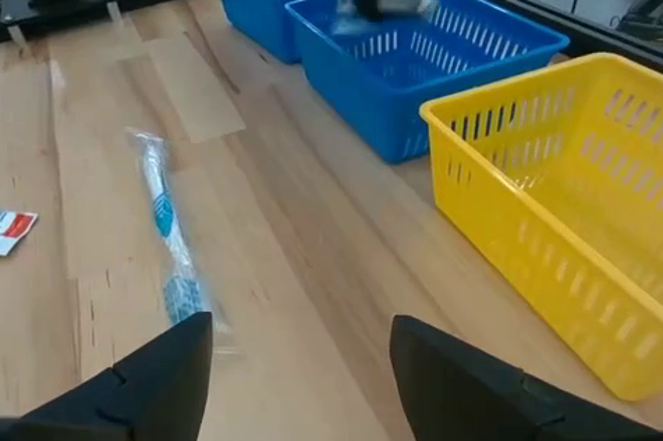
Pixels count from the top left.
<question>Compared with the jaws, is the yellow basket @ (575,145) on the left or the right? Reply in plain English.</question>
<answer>Aligning the TCP with the yellow basket @ (575,145) requires a shift to the right.</answer>
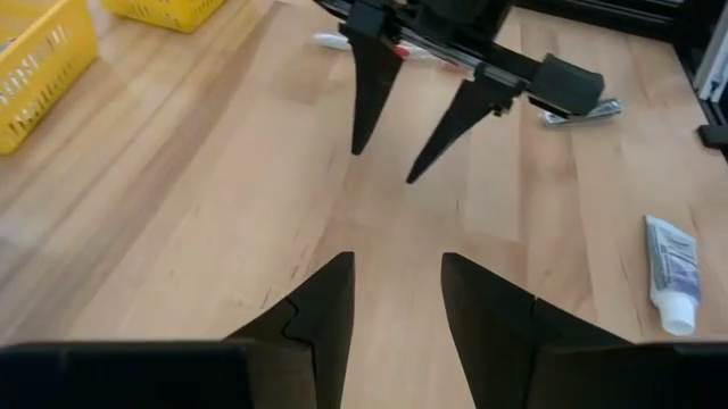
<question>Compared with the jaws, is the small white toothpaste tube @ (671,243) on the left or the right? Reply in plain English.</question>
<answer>Aligning the TCP with the small white toothpaste tube @ (671,243) requires a shift to the right.</answer>
